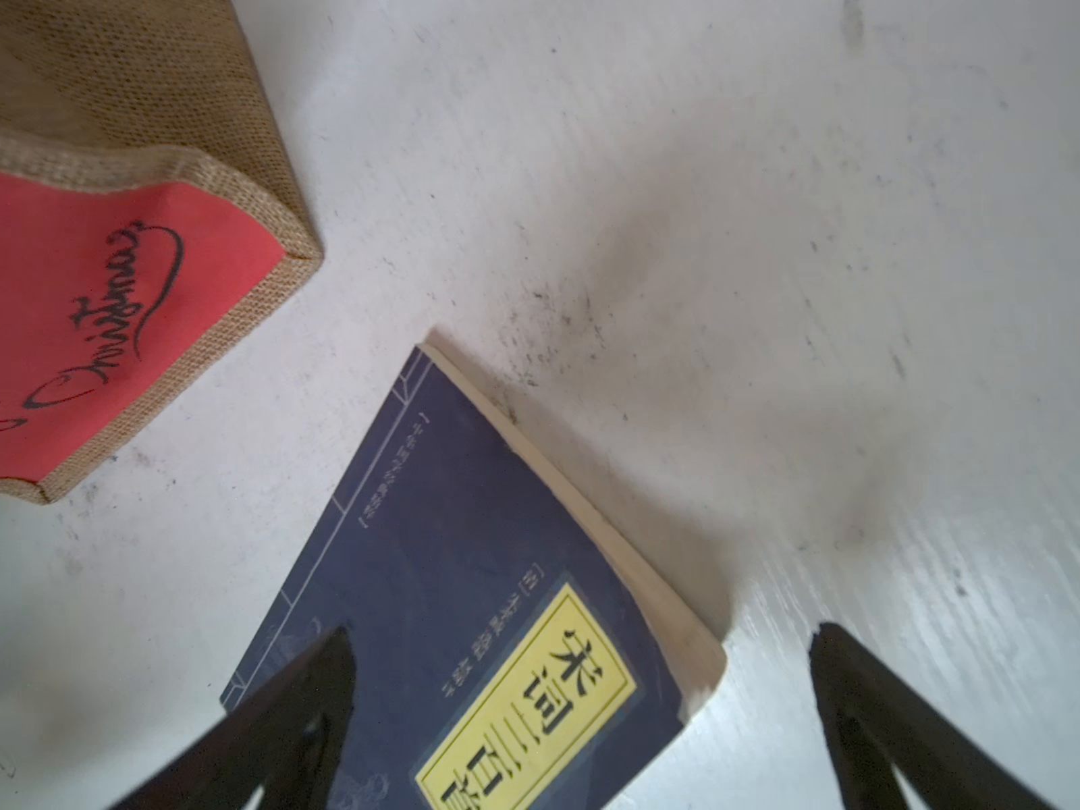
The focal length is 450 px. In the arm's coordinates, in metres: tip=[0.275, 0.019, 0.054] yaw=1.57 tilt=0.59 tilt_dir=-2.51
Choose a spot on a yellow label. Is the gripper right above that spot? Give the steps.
Yellow label: pixel (559, 687)
Spot straight below the gripper: (630, 577)
Gap right in the image ≈ -0.024 m
Gap up in the image ≈ -0.037 m
Image right, in the arm's axes = (cos(yaw), sin(yaw)) = (cos(1.57), sin(1.57)) = (0.001, 1.000)
Image up, in the arm's axes = (-sin(yaw), cos(yaw)) = (-1.000, 0.001)
Move = gap right × image right + gap up × image up = -0.024 × (0.001, 1.000) + (-0.037) × (-1.000, 0.001) = (0.037, -0.024) m
Goal = tip + move = (0.275, 0.019) + (0.037, -0.024) = (0.312, -0.005) m
Distance to move = √(0.037² + (-0.024)²) = 0.044 m
Lined up (within 0.02 m)? 0.044 ≥ 0.02, so no
